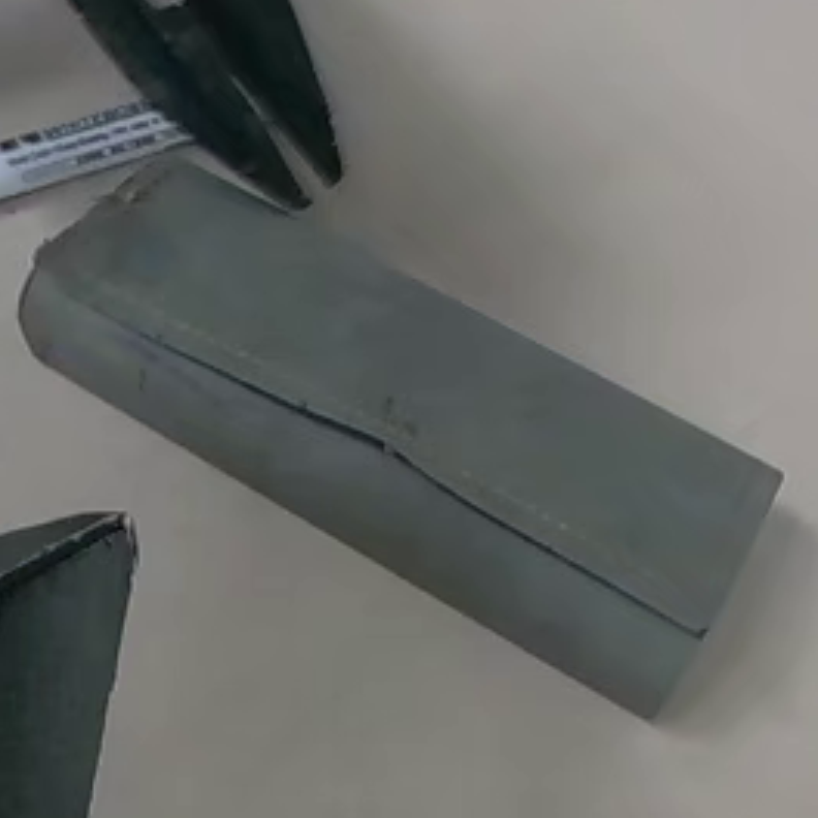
Query: 3 in: is the grey case at (512, 481) wider than that?
Result: no
